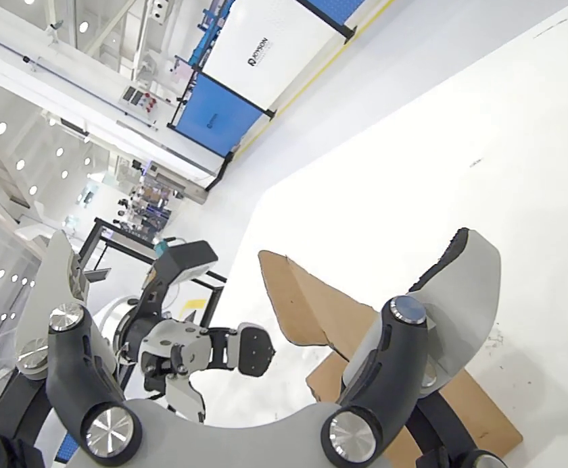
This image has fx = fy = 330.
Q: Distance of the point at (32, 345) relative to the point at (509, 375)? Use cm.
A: Roughly 27.3 cm.
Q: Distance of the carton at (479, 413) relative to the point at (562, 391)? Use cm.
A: Roughly 5.0 cm.
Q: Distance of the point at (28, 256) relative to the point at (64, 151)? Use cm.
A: Roughly 207.1 cm.
